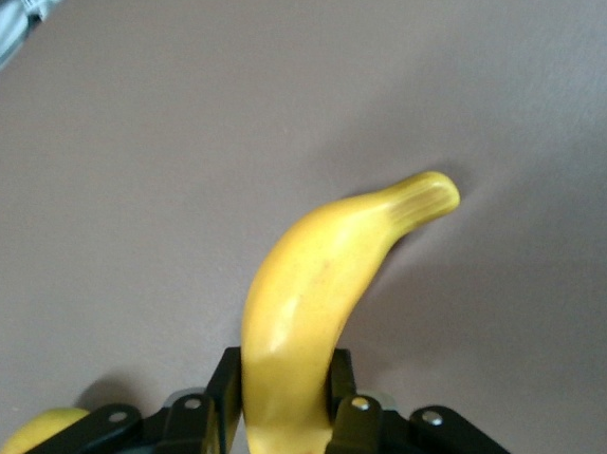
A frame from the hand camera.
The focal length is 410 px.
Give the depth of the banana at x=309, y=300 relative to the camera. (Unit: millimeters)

about 137 mm

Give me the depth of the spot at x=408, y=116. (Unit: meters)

about 0.169 m

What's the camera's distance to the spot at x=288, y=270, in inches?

about 5.5 in

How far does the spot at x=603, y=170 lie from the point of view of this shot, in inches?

about 5.9 in

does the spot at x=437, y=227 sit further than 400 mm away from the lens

no

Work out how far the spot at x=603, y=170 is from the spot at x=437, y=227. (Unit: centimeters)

about 6.4 cm

